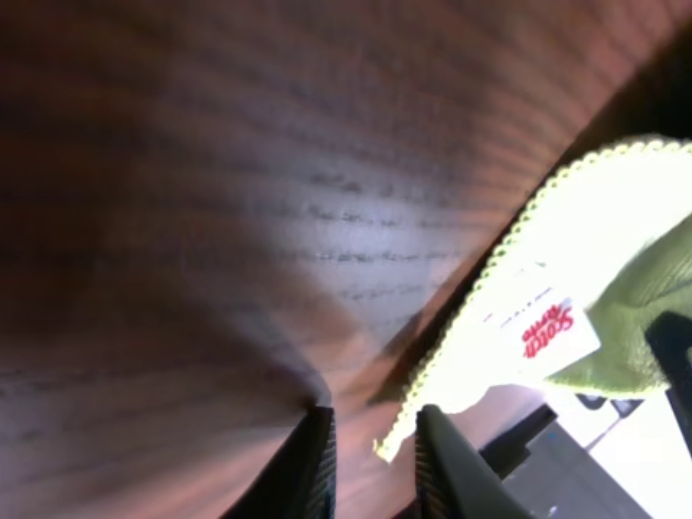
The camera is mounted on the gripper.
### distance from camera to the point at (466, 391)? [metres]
around 0.142 metres

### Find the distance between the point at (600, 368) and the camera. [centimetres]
around 18.6 centimetres

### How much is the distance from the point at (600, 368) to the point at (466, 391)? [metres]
around 0.080 metres

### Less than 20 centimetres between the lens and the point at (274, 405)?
yes

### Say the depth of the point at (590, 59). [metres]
around 0.075 metres

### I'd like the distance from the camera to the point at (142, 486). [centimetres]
around 7.8 centimetres

